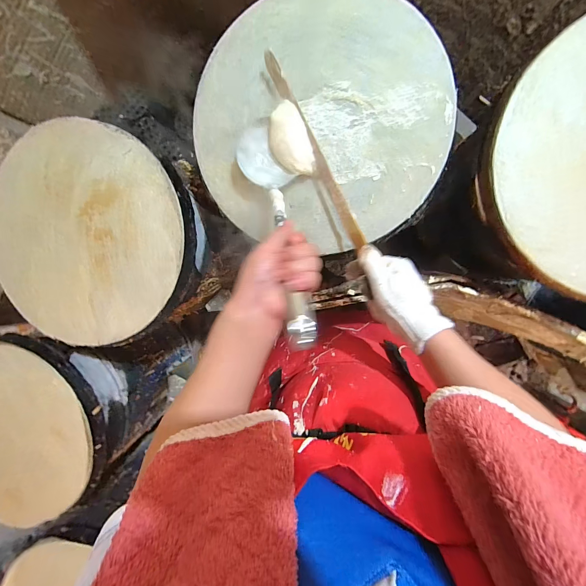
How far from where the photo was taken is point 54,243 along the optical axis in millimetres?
519

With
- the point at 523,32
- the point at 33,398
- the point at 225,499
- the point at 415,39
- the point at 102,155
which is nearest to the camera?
the point at 225,499

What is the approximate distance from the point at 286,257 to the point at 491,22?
93.9 centimetres

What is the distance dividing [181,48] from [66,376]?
45.07 inches

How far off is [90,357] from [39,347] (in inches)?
3.86

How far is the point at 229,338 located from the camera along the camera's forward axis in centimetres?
28.6

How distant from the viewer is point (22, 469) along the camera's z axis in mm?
604

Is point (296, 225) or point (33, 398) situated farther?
point (33, 398)

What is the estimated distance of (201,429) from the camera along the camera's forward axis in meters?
0.237

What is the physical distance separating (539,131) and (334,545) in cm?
52.6

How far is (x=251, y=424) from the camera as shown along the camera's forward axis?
0.233 meters

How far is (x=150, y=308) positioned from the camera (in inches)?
19.91

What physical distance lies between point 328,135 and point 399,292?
25.2cm

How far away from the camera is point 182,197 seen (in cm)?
49.9

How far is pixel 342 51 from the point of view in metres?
0.425

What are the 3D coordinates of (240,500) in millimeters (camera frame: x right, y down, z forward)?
(-32, 126, 181)

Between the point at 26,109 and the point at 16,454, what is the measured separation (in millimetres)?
1068

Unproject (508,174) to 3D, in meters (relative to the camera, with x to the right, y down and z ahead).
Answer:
(0.298, -0.164, 0.411)

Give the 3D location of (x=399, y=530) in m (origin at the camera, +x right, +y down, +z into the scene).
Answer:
(0.067, 0.150, 0.188)

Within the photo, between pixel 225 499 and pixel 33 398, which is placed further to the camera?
pixel 33 398

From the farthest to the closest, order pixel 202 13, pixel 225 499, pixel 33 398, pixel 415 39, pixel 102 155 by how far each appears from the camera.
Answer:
1. pixel 202 13
2. pixel 33 398
3. pixel 102 155
4. pixel 415 39
5. pixel 225 499

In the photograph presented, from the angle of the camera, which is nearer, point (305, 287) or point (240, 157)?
point (305, 287)

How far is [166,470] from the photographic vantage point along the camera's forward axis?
0.710 feet
